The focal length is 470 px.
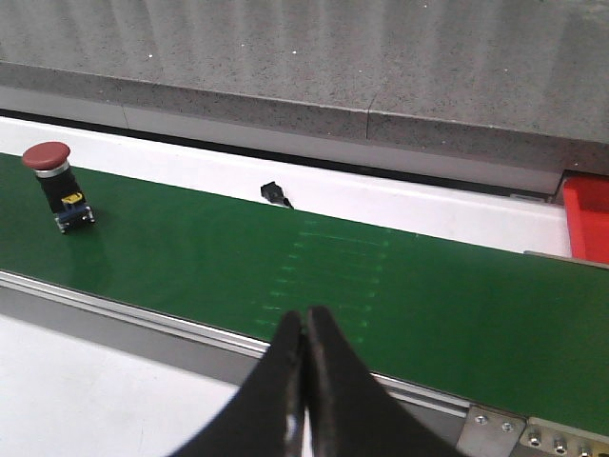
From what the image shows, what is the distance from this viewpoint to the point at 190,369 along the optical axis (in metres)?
0.393

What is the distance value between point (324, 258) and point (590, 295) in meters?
0.204

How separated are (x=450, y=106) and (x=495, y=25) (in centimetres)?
30.8

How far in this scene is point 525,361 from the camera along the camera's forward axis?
316mm

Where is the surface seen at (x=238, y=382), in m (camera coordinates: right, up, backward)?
(-0.051, -0.132, -0.379)

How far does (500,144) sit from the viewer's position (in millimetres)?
510

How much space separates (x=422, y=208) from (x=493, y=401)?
0.287m

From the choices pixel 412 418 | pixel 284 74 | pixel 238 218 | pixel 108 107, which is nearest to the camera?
pixel 412 418

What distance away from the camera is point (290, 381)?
82 mm

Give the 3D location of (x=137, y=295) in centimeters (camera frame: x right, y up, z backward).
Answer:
(-12.8, -6.1, -36.7)

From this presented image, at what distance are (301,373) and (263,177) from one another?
53.0 cm

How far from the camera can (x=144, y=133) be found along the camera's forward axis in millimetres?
690

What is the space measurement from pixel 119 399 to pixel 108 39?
0.583 meters

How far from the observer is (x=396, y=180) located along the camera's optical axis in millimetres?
599

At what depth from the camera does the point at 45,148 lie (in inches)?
15.40

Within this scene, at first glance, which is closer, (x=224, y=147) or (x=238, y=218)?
(x=238, y=218)

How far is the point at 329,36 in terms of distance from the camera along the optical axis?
2.400 ft

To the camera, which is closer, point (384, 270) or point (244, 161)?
point (384, 270)

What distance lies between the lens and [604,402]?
29.3 centimetres

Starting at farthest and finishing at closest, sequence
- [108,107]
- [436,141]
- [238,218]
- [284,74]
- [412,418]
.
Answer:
[108,107] → [284,74] → [436,141] → [238,218] → [412,418]

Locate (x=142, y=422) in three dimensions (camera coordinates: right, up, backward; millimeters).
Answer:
(-122, -157, -363)

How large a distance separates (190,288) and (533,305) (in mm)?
261

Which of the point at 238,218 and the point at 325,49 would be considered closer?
the point at 238,218
